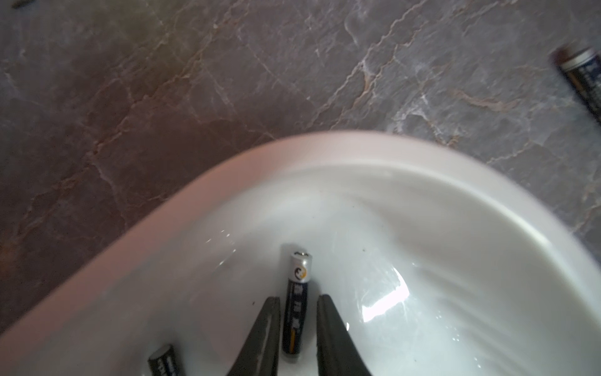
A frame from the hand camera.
The scene depth at the spot at (102,70) is 10.5 cm.
The z-distance from the camera to the black battery @ (299,279) is 9.7 cm.
Judging by eye, the spot at (250,43) is 10.3 cm from the camera.
